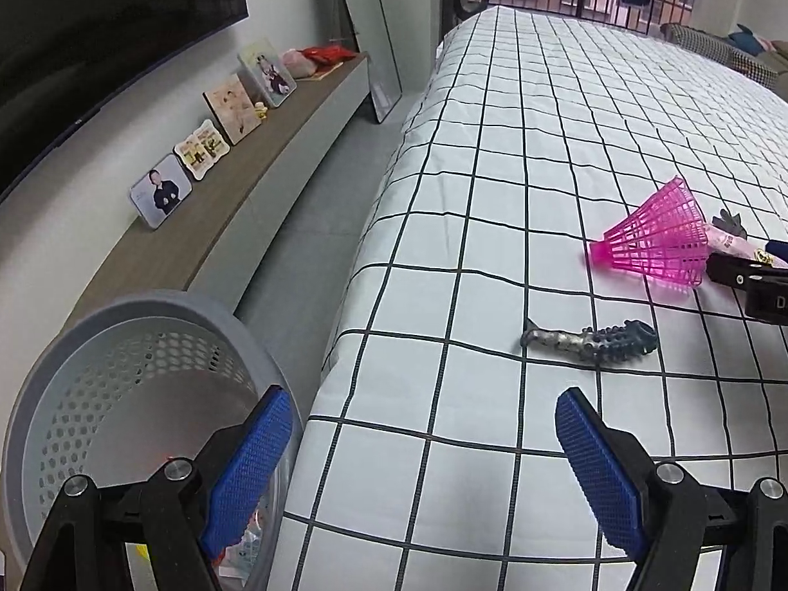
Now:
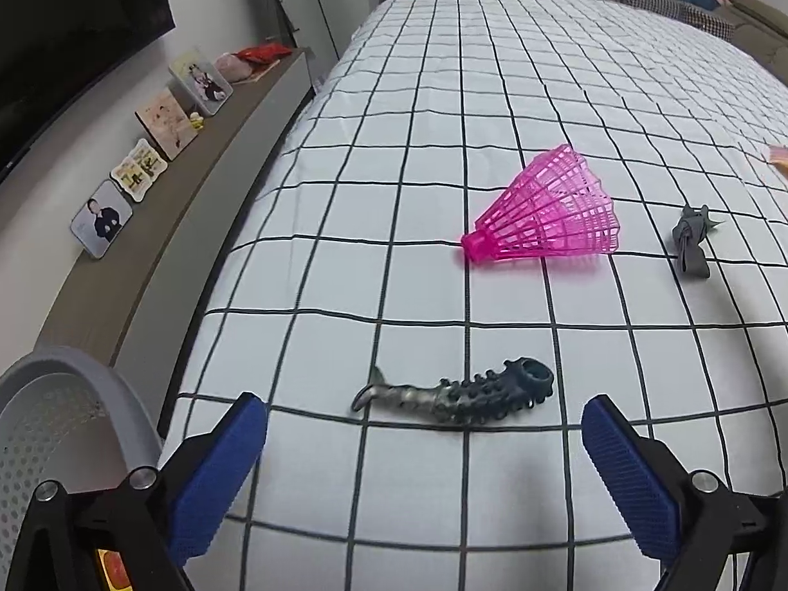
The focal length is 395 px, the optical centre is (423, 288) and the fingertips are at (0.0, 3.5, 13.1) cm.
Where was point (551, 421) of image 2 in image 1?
[654, 368]
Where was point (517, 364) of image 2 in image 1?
[634, 322]
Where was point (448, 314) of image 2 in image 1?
[577, 286]
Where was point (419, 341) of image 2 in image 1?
[558, 303]
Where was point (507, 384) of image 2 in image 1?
[631, 334]
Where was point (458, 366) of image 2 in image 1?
[589, 323]
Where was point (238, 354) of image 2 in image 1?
[409, 300]
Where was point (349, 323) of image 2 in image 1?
[504, 284]
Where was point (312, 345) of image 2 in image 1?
[477, 298]
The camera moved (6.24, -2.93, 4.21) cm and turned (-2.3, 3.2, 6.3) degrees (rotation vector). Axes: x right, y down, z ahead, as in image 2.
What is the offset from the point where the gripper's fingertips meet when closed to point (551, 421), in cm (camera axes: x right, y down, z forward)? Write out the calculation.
Match in image 1: (654, 368)
Lens distortion: large, but it mostly cancels out here
Corrected for the turn = (654, 368) rotated by (2.3, -3.2, -6.3) degrees = (630, 326)
Disparity in y = 326 - 421 = -95 px
Pixels from centre = 326 - 288 = 38 px
Depth = (focal length * move down - pixels from centre * move ahead) / disparity = (395 * (-2.93) - 38 * 4.21) / (-95) = (-1157.35 - 159.98) / (-95) = -1317.33 / (-95) = 13.9 cm
Right of the camera: about 4.9 cm
Down from the camera: about 5.1 cm
Offset = (right, down, depth) - fingertips = (4.9, 5.1, 13.9) - (0.0, 3.5, 13.1) = (4.9, 1.6, 0.8) cm
Between the fingers? maybe
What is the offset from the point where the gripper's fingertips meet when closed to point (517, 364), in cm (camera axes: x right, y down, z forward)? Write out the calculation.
Match in image 1: (634, 322)
Lens distortion: too large to triangulate
Depth: about 14.2 cm
Right of the camera = (x - centre x) * depth / focal length = (517 - 423) * 14.2 / 395 = 3.4 cm
Down from the camera = (y - centre y) * depth / focal length = (364 - 288) * 14.2 / 395 = 2.7 cm
Offset = (right, down, depth) - fingertips = (3.4, 2.7, 14.2) - (0.0, 3.5, 13.1) = (3.4, -0.8, 1.1) cm
Between the fingers? maybe
